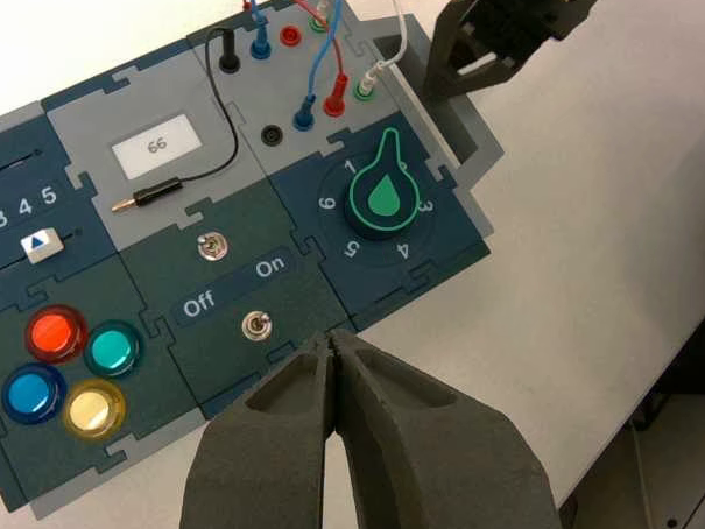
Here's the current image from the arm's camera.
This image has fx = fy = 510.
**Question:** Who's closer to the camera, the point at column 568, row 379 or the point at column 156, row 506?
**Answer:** point at column 156, row 506

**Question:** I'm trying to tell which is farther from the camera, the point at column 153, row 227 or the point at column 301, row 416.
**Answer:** point at column 153, row 227

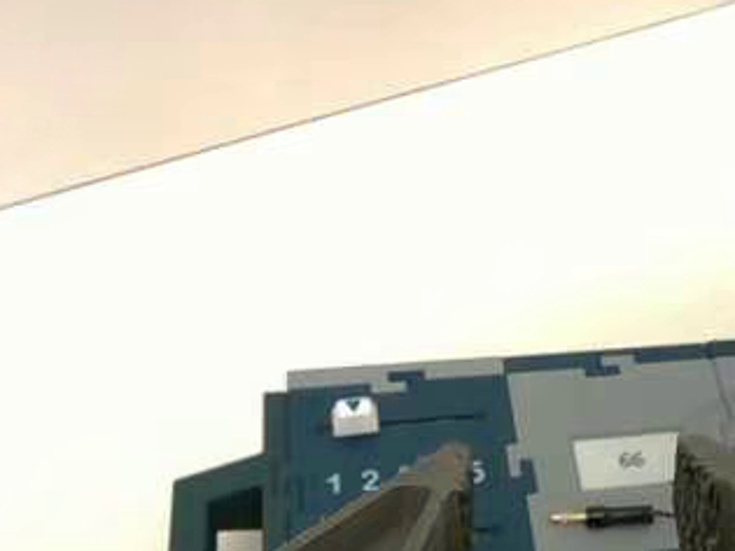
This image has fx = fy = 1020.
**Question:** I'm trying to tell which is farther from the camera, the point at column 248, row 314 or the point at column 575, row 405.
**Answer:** point at column 248, row 314

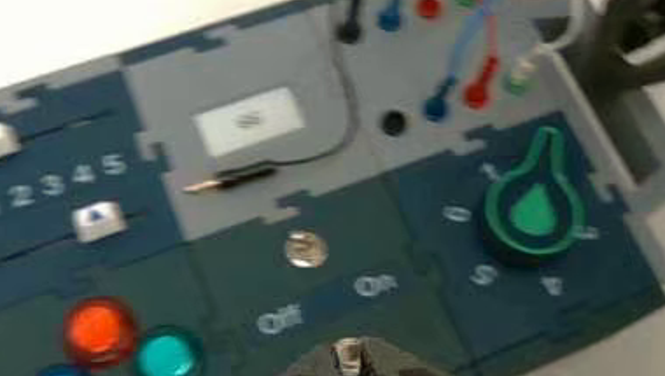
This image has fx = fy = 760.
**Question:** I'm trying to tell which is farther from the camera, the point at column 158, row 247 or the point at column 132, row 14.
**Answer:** point at column 132, row 14

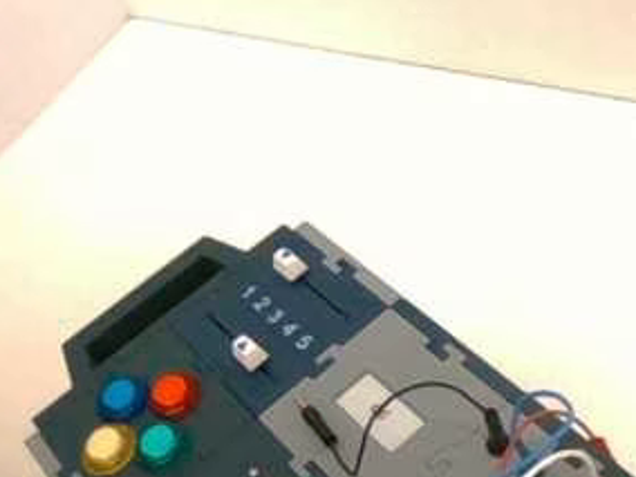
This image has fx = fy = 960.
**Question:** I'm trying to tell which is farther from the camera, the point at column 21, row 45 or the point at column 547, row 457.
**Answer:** point at column 21, row 45

